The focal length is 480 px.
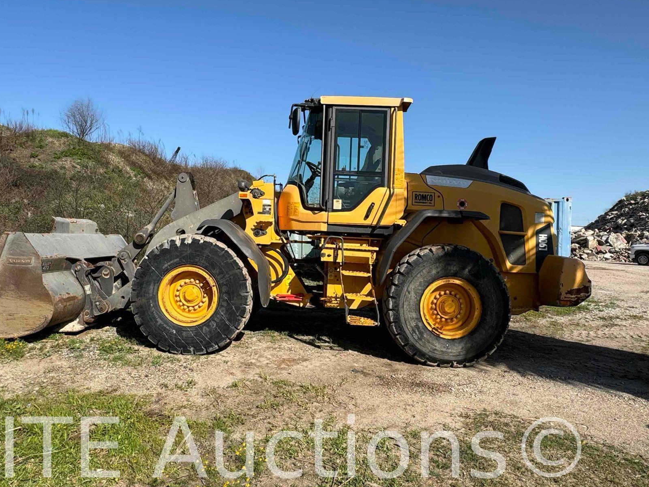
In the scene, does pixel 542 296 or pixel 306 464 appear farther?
pixel 542 296

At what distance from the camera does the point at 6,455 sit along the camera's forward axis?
9.54 feet

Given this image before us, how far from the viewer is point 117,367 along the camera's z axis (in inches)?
182

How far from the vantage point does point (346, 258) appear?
18.4 ft

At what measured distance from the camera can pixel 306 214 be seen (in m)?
5.57

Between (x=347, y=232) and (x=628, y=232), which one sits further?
(x=628, y=232)

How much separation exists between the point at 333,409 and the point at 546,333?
4.69 m

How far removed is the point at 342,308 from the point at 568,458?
330cm

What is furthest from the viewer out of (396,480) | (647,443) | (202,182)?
(202,182)

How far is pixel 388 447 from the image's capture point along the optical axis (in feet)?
10.9

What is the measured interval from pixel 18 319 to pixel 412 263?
4.17 m

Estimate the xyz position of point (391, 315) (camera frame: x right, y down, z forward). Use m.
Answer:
(0.72, 0.76, 5.14)

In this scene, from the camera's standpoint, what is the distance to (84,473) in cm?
278

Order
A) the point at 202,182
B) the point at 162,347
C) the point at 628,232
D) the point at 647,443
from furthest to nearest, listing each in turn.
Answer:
the point at 628,232, the point at 202,182, the point at 162,347, the point at 647,443

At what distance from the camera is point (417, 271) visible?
17.0 ft

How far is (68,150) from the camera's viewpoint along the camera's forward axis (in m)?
16.8

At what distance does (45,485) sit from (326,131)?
13.8ft

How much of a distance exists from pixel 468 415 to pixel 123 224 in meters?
9.43

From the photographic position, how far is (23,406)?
11.8ft

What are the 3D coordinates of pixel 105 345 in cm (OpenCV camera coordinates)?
(-244, 113, 526)

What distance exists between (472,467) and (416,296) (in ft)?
7.37

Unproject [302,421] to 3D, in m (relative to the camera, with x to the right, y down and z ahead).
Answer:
(-0.17, 1.34, 3.67)

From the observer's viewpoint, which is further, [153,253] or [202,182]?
[202,182]
